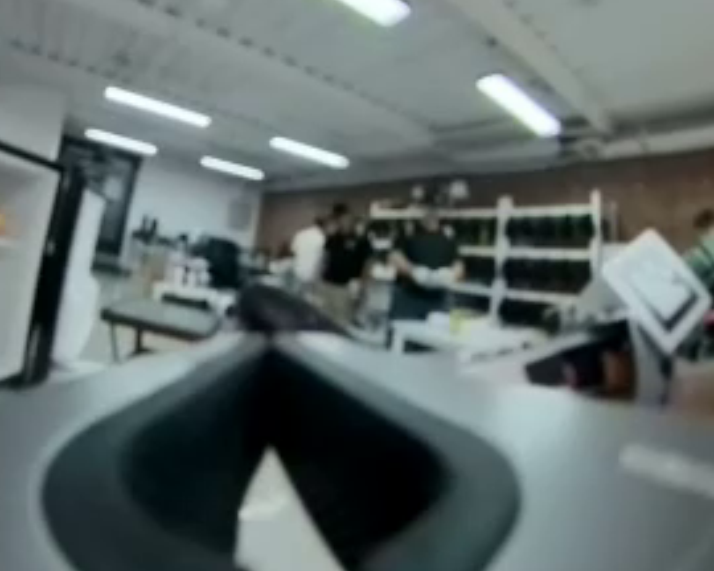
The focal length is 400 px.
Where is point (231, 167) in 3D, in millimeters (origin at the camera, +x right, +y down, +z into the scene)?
(-1534, -1404, 4596)

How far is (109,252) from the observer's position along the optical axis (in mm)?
4187

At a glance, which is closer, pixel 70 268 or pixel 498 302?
pixel 70 268

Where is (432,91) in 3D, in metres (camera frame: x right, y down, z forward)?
(0.806, -1.828, 3.607)

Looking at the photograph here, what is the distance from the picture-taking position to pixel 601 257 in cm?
366.3

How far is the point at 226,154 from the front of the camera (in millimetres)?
4589

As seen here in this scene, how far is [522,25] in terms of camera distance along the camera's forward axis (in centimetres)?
231.1

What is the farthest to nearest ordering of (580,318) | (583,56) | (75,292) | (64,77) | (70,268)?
(64,77), (583,56), (75,292), (70,268), (580,318)

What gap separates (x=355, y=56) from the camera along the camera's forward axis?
3.035m

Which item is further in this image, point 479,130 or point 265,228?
point 265,228

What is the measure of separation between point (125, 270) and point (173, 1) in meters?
3.204

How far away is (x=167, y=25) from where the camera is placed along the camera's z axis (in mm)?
2420

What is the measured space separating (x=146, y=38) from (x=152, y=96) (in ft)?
3.207

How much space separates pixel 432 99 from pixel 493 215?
1.415 m

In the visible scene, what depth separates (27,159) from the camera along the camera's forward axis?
1.744ft

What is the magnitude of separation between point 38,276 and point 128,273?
4182 millimetres

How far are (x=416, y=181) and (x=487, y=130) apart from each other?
3.947 feet

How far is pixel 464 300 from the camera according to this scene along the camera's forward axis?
14.836ft

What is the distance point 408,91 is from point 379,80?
351mm

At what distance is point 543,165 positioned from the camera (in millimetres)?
4420

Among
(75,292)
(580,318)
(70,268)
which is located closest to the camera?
(580,318)

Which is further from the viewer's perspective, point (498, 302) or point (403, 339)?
point (498, 302)

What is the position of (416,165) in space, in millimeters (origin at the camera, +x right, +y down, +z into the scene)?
(811, -1515, 5095)
